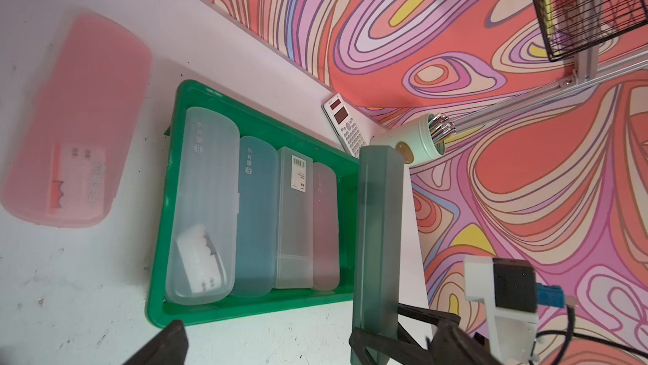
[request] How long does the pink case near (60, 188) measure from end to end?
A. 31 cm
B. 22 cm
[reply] B
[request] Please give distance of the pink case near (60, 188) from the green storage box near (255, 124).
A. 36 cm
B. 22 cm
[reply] B
